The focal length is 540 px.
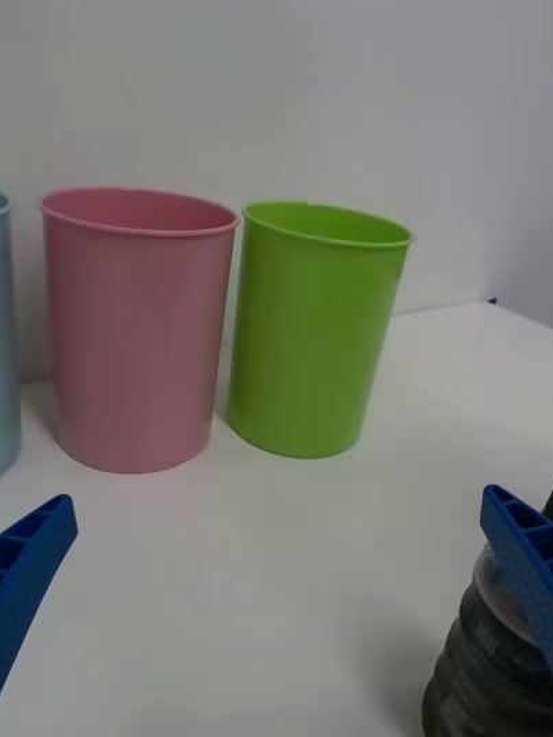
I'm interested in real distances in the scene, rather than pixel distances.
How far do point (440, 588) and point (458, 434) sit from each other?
0.246 metres

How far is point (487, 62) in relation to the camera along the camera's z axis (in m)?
0.781

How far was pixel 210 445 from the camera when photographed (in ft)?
1.780

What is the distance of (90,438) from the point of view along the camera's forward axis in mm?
469

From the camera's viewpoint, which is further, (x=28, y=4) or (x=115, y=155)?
(x=115, y=155)

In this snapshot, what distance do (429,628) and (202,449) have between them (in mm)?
257

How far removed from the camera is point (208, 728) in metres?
0.302

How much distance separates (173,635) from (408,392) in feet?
1.469

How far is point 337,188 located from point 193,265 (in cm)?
38.9

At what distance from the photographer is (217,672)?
33.2 cm

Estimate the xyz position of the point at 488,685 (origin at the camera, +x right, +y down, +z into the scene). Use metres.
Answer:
(0.103, 0.153, 0.263)

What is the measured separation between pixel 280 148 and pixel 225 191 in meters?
0.089

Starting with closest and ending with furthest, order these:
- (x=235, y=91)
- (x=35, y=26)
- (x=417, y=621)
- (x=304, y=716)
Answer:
(x=304, y=716) → (x=417, y=621) → (x=35, y=26) → (x=235, y=91)

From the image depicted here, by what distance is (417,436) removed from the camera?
60.7 cm

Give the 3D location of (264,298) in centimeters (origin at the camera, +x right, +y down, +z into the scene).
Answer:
(-1.1, -6.2, 48.1)

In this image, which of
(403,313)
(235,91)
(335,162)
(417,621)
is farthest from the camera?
(403,313)

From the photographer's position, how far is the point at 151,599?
374 millimetres

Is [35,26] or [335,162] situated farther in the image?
[335,162]

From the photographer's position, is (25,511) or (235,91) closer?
(25,511)

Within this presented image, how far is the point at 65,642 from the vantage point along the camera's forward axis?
0.337 meters

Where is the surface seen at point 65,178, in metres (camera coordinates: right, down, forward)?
(-0.208, -0.188, 0.530)

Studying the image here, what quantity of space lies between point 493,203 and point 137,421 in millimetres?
781

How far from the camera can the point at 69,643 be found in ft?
1.108
